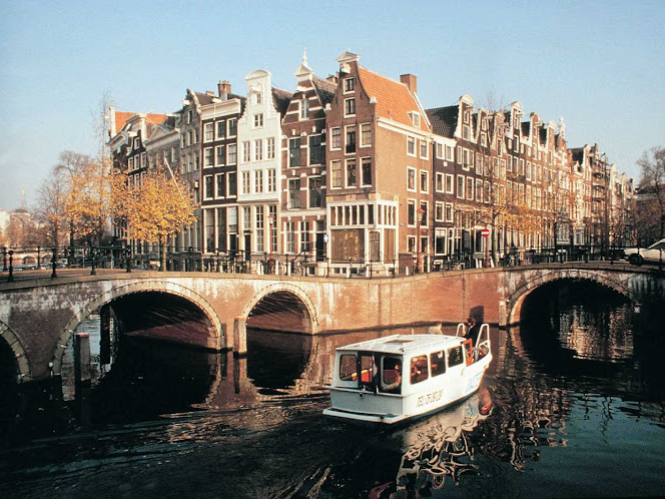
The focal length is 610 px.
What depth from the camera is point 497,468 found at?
15.3m

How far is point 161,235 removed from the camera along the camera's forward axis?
43.8 m

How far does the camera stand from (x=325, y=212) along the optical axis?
44819mm

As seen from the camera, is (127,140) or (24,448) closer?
(24,448)

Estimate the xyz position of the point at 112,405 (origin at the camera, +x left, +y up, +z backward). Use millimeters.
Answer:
(7819, -5539, -21720)

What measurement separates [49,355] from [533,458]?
1810cm

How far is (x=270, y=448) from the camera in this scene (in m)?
15.7

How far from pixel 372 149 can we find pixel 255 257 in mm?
12464

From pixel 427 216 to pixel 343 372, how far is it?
31.1 m

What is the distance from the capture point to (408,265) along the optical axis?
146 feet

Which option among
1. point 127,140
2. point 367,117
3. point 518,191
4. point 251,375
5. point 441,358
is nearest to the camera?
point 441,358

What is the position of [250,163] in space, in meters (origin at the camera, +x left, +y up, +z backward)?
(6.57, 6.90, -49.04)

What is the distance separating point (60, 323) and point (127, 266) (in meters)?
4.36

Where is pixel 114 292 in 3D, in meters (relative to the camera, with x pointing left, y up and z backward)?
(9.46, -1.85, -26.53)

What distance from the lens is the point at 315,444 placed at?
16209mm

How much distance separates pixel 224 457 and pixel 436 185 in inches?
1457

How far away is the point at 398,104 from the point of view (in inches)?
1821

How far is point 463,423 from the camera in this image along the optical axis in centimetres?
1904

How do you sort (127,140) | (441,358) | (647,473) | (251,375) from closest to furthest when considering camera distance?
(647,473) → (441,358) → (251,375) → (127,140)

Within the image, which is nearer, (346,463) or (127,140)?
(346,463)

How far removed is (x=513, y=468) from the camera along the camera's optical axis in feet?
50.1

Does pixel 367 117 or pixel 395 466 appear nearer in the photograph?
pixel 395 466

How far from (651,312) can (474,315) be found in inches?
424
